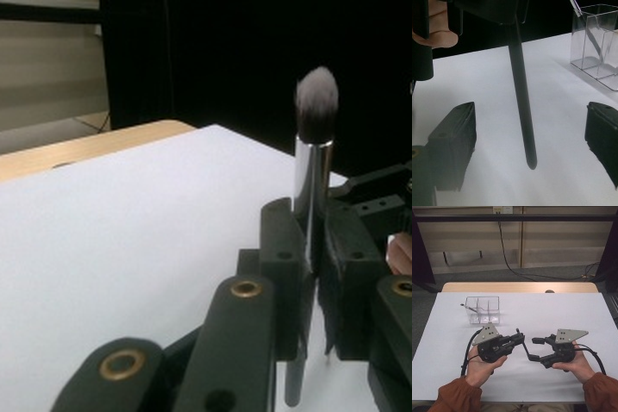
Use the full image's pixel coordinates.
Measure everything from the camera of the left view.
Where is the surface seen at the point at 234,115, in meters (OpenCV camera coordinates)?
(0.102, -0.316, 1.308)

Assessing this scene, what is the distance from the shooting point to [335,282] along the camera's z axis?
0.248ft

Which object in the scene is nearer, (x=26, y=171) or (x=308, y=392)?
(x=308, y=392)

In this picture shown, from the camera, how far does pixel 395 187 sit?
0.648 feet

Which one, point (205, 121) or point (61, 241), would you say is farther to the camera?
point (205, 121)

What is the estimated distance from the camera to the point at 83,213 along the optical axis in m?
0.384

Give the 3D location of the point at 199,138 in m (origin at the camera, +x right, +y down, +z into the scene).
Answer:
(-0.007, -0.104, 0.580)

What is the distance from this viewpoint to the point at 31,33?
4.934 feet

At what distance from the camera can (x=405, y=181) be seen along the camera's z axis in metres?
0.197

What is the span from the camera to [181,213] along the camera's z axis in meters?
0.399

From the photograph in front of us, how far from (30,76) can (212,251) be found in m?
1.494

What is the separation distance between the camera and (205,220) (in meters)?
0.390

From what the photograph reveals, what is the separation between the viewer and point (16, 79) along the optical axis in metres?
1.534

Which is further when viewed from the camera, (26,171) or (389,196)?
(26,171)

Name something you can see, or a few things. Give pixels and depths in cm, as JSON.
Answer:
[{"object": "makeup brush", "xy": [315, 163], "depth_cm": 7.9}]

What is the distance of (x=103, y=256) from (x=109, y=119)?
1.905 metres

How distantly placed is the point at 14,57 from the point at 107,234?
4.624ft

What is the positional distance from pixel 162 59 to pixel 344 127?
2.485 feet
